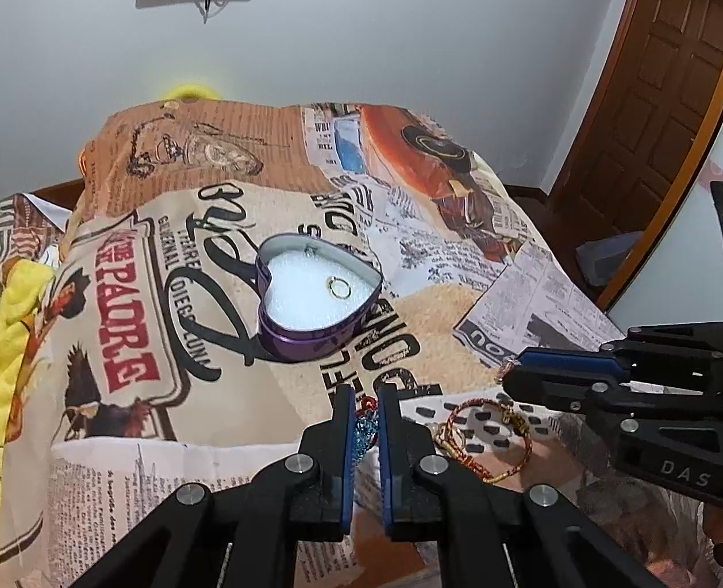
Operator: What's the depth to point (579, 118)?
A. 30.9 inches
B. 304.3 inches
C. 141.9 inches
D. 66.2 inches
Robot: D. 66.2 inches
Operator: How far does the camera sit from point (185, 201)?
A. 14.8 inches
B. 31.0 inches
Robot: A. 14.8 inches
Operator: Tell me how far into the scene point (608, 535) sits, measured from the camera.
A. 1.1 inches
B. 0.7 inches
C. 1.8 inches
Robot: C. 1.8 inches
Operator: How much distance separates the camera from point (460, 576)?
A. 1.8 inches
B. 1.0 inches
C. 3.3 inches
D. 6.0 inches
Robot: A. 1.8 inches
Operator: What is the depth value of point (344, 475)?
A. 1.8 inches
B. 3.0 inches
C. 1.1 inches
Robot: B. 3.0 inches
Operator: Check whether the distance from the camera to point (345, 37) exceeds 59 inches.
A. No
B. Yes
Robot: A. No
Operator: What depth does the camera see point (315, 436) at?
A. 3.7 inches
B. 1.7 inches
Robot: A. 3.7 inches
